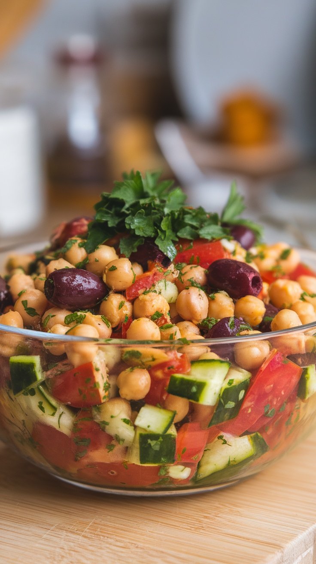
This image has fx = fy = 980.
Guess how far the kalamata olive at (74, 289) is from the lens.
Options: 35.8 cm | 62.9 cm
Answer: 35.8 cm
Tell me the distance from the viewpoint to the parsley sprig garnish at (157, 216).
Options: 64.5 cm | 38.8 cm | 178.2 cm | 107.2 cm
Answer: 38.8 cm
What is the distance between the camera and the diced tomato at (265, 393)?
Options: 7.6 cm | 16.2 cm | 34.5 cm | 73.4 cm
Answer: 34.5 cm
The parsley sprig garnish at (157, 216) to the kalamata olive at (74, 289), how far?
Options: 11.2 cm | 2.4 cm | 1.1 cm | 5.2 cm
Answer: 5.2 cm
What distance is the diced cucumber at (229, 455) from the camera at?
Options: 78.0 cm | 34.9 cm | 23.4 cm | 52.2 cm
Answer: 34.9 cm
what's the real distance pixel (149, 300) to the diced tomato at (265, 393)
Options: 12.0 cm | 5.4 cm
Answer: 5.4 cm
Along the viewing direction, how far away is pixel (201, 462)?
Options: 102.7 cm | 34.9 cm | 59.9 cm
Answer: 34.9 cm
